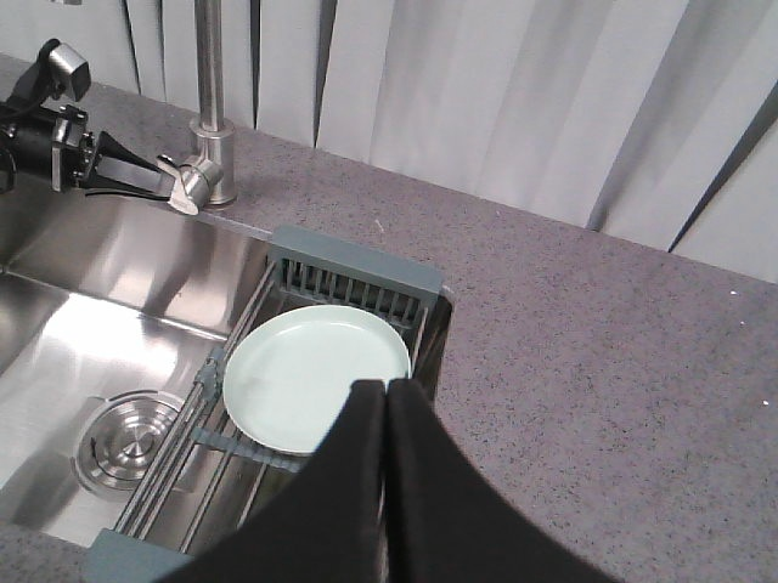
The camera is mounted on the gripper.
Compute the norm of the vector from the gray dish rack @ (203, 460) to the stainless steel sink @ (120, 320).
about 306 mm
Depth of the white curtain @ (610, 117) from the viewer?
about 655 mm
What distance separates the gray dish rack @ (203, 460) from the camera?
about 562 mm
